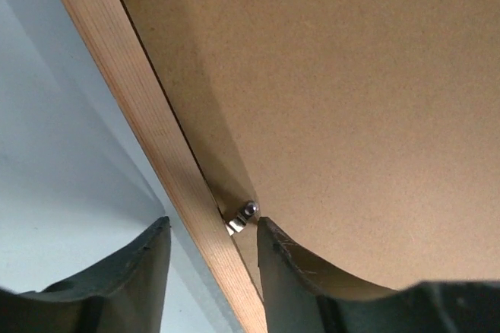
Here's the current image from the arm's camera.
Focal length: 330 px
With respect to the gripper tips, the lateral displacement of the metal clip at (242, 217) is 0.014 m right.
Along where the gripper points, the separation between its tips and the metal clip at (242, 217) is 0.008 m.
